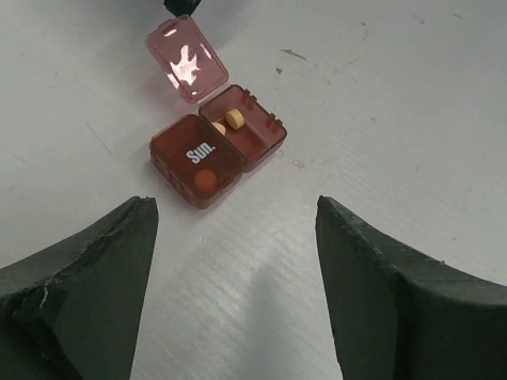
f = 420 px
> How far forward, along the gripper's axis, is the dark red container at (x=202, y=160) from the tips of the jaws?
3.6 cm
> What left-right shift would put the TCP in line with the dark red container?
1.5 cm left
